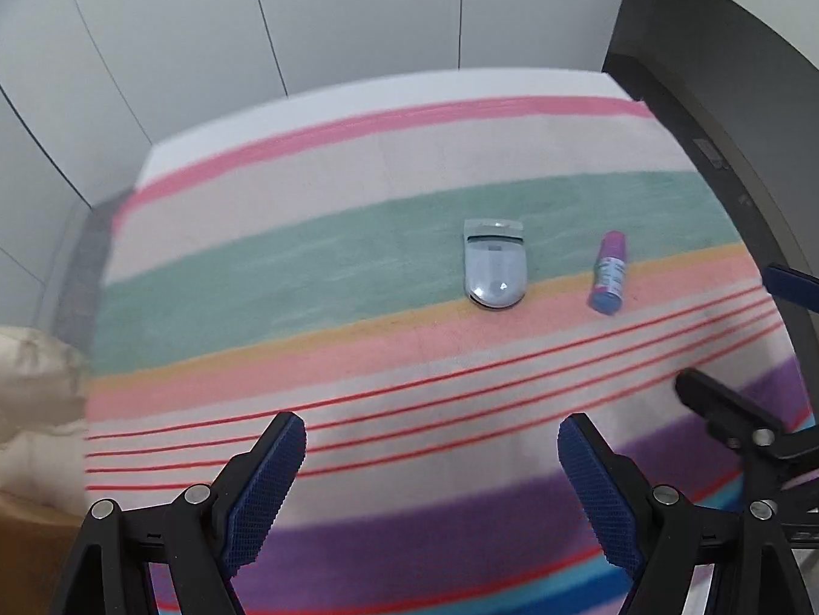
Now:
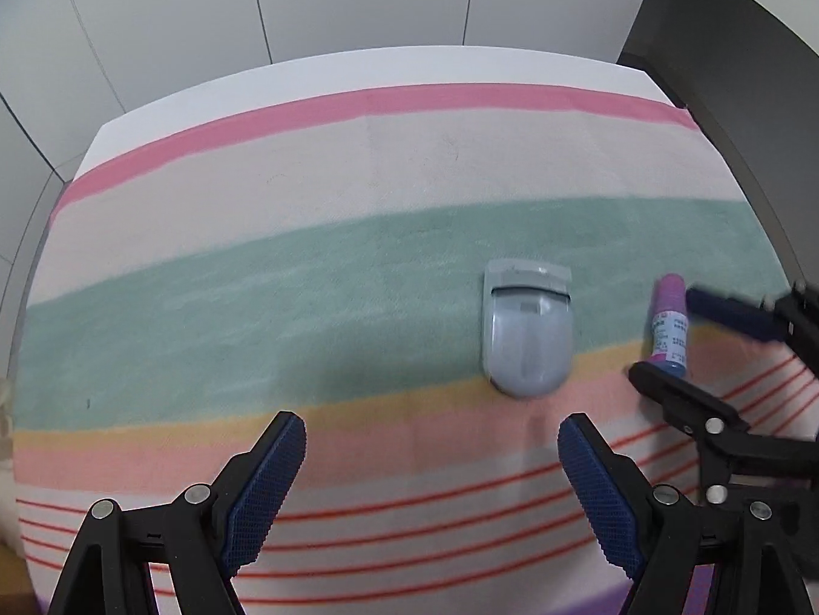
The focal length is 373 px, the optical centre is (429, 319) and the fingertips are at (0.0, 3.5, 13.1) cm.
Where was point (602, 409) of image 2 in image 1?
[556, 319]
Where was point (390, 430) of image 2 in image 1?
[403, 335]
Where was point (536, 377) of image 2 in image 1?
[501, 294]
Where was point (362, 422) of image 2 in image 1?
[383, 331]
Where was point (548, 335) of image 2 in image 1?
[509, 266]
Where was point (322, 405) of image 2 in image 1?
[355, 322]
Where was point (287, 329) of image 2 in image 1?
[330, 276]
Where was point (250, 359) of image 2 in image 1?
[303, 297]
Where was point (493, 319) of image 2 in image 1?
[469, 257]
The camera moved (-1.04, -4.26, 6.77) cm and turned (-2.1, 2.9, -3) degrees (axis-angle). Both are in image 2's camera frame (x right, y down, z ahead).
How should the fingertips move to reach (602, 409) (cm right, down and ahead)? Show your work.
In image 1: (556, 319)
Lens distortion: too large to triangulate
Estimated depth: about 14.7 cm
Right of the camera: about 7.5 cm
Down from the camera: about 3.9 cm
From the fingertips = (right, down, depth) - fingertips = (7.5, 3.9, 14.7) - (0.0, 3.5, 13.1) = (7.5, 0.4, 1.6) cm
Between the fingers? no
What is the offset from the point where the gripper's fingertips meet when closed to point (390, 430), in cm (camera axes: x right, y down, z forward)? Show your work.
In image 1: (403, 335)
Lens distortion: small
With the camera's turn undone = (403, 335) rotated by (2.1, -2.9, 3) degrees = (384, 319)
Shift in y = 319 - 430 = -111 px
Pixels from centre = 319 - 319 = 0 px
Depth = (focal length * move down - pixels from centre * move ahead) / shift = (373 * (-4.26) - 0 * 6.77) / (-111) = (-1588.98 - 0) / (-111) = -1588.98 / (-111) = 14.3 cm
Right of the camera = (x - centre x) * depth / focal length = (390 - 429) * 14.3 / 373 = -1.5 cm
Down from the camera = (y - centre y) * depth / focal length = (430 - 319) * 14.3 / 373 = 4.3 cm
From the fingertips = (right, down, depth) - fingertips = (-1.5, 4.3, 14.3) - (0.0, 3.5, 13.1) = (-1.5, 0.8, 1.2) cm
Between the fingers? maybe
